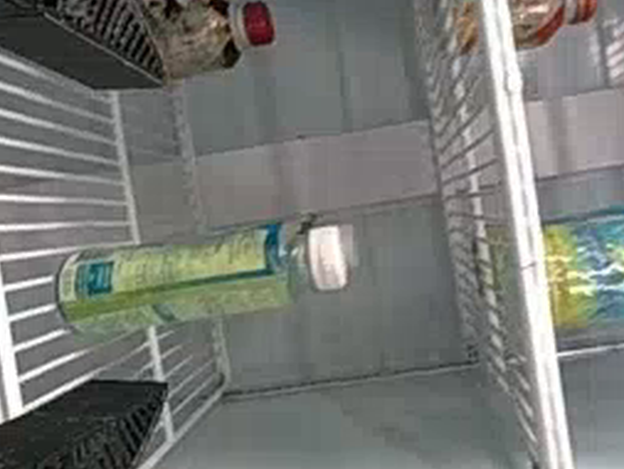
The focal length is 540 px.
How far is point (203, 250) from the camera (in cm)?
32.7
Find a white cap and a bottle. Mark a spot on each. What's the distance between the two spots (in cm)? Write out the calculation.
White cap: at (329, 240), depth ≈ 33.3 cm
Bottle: at (129, 290), depth ≈ 32.5 cm
Gap in the image plane ≈ 12.5 cm
Depth gap = 33.3 - 32.5 = 0.8 cm
Total distance = √(gap in the image plane² + depth gap²) = √(12.5² + 0.8²) = 12.5 cm
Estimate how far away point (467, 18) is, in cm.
39.6
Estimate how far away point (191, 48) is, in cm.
45.2
